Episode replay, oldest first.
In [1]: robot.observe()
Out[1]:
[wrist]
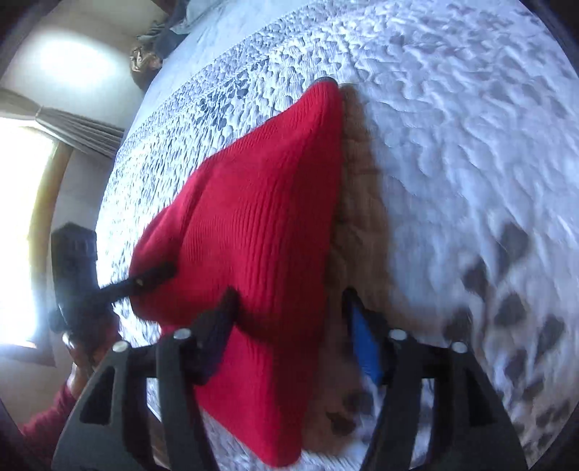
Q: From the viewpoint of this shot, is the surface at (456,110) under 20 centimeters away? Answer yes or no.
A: yes
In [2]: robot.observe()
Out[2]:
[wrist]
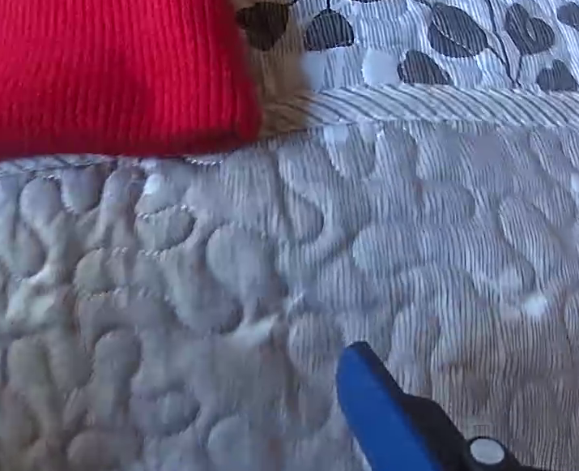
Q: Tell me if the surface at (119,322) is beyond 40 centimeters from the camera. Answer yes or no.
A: no
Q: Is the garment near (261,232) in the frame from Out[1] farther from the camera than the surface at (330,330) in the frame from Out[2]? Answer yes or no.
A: no
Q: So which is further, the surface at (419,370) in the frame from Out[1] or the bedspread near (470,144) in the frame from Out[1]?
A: bedspread near (470,144) in the frame from Out[1]
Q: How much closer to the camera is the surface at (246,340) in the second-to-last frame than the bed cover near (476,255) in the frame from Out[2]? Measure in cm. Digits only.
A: 5.6
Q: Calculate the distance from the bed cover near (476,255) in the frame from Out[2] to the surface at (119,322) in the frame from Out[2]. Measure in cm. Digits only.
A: 13.0
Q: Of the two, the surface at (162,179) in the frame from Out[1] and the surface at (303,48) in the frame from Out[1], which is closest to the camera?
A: surface at (303,48) in the frame from Out[1]
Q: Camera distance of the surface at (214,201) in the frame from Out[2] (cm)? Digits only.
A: 17.7
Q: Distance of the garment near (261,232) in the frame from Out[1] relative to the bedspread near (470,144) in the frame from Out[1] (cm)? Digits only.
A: 14.6
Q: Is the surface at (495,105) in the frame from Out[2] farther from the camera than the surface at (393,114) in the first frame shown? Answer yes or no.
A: yes
